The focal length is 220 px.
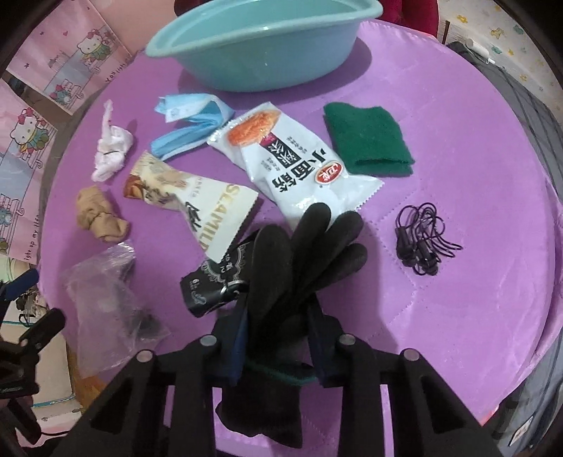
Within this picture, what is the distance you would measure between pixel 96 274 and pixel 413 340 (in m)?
0.31

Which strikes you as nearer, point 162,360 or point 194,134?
point 162,360

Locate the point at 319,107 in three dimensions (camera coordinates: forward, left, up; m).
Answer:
(0.173, -0.039, 0.128)

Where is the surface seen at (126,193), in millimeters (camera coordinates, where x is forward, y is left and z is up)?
(182, 158, 52)

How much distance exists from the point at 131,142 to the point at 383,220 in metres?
0.28

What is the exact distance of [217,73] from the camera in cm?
14.9

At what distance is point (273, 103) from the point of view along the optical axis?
0.601 feet

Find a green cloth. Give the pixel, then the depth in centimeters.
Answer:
[369,141], 13.7 centimeters

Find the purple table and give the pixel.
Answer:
(457, 148)

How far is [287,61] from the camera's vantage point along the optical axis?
135 millimetres

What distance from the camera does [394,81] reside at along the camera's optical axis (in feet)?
0.55

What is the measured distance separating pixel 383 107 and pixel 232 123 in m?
0.14

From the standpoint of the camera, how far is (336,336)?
8.3 cm

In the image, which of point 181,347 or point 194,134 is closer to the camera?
point 181,347

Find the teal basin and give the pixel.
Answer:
(260, 46)

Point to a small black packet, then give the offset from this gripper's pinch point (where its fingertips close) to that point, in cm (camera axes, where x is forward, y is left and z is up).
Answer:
[208,288], offset (0.7, 4.7, 0.6)

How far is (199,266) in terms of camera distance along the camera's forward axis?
148mm

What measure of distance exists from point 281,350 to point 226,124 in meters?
0.19

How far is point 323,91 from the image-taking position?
0.18 metres

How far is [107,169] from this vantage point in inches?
7.34

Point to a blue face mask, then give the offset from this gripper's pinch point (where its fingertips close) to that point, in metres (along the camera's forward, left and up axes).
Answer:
(196, 134), offset (0.046, 0.078, 0.139)

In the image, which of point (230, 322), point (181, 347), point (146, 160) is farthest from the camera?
point (146, 160)

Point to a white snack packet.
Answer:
(292,165)
